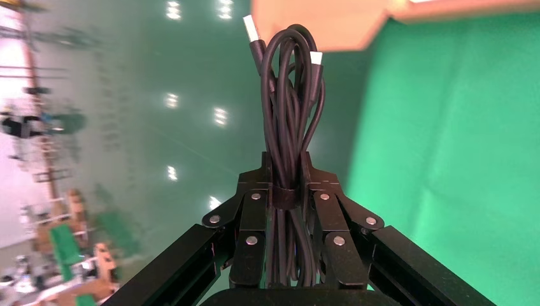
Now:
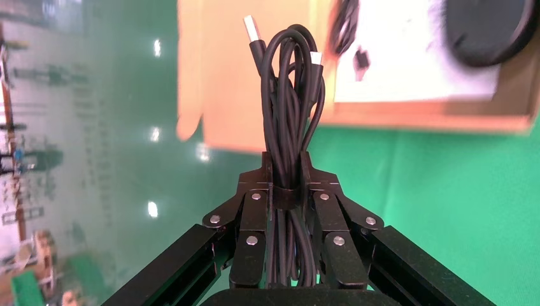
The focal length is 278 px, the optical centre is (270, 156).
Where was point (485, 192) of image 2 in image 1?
out of view
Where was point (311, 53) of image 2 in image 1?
moved
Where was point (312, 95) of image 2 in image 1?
on the gripper
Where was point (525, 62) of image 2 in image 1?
out of view
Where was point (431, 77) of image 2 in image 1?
out of view
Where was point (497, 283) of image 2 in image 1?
out of view
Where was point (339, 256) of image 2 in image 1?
on the gripper
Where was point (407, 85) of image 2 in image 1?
out of view
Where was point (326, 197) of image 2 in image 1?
on the gripper
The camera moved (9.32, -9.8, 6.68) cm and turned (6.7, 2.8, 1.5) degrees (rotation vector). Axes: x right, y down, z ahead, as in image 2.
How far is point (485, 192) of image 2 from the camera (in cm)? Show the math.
In image 1: out of view, so can't triangulate
Depth by eye ≈ 26.8 cm
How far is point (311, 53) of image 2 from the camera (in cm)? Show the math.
In image 1: it moved, so can't triangulate
Depth by eye ≈ 14.6 cm
